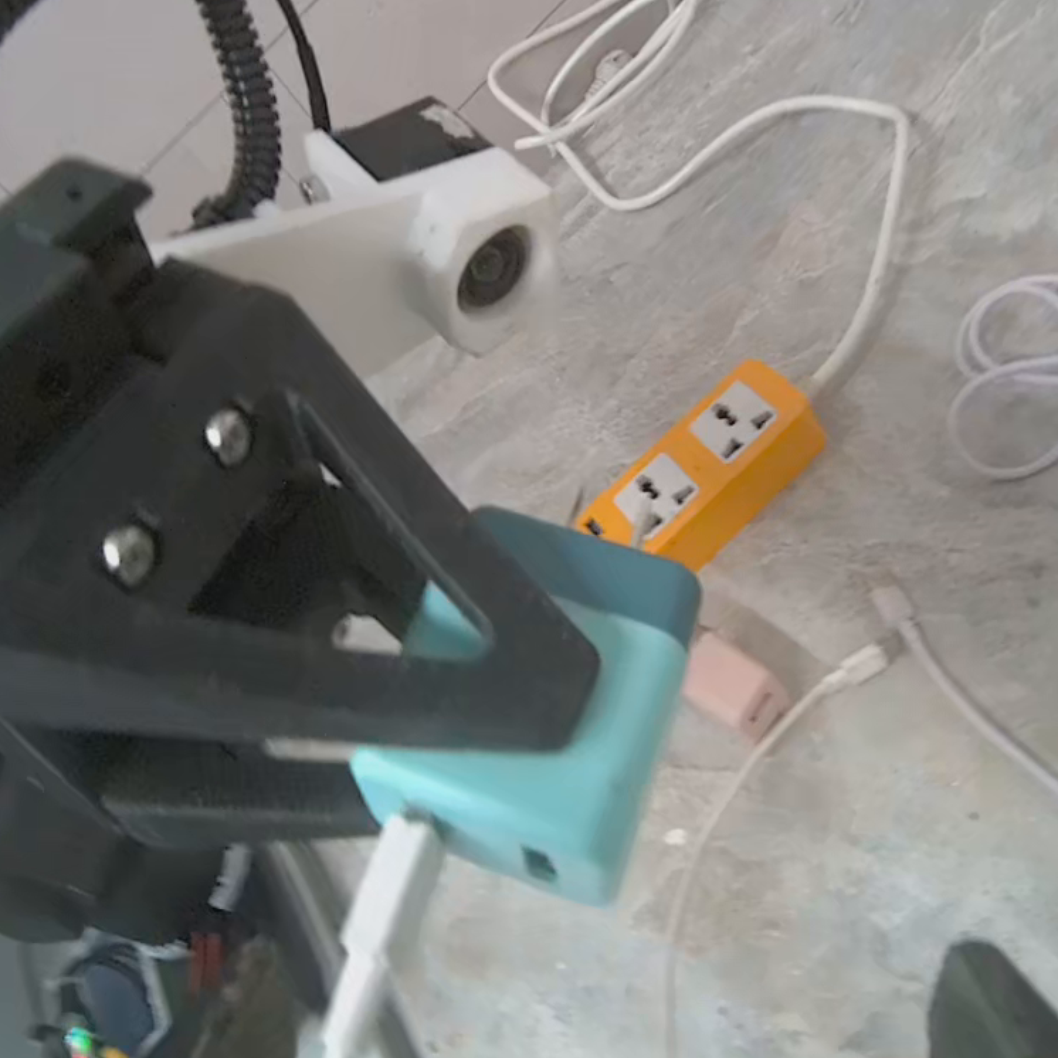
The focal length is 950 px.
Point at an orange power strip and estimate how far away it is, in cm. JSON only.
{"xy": [750, 437], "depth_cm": 44.6}
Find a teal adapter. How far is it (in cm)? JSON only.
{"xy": [542, 816], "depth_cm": 12.4}
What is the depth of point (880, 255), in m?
0.492
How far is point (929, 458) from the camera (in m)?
0.430
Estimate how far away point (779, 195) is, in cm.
57.3
